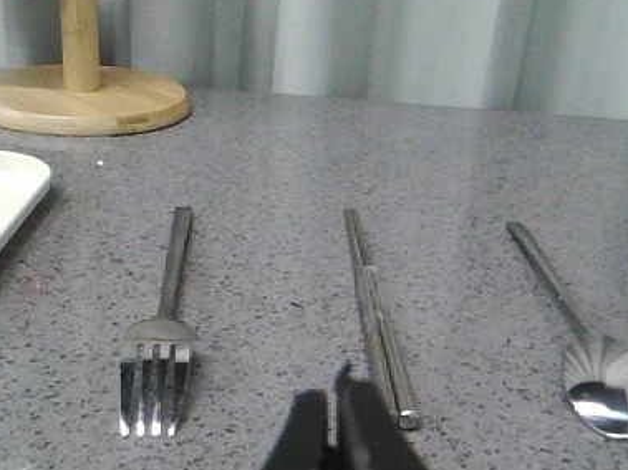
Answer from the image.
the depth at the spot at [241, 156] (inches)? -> Around 20.2 in.
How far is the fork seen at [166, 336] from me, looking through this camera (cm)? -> The depth is 29.4 cm.
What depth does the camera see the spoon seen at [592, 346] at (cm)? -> About 32.3 cm.
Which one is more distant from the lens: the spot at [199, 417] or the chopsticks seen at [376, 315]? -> Farther: the chopsticks seen at [376, 315]
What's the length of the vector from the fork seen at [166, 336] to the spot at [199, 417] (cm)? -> About 3.6 cm.
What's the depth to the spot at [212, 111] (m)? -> The camera is 0.601 m from the spot at [212, 111].
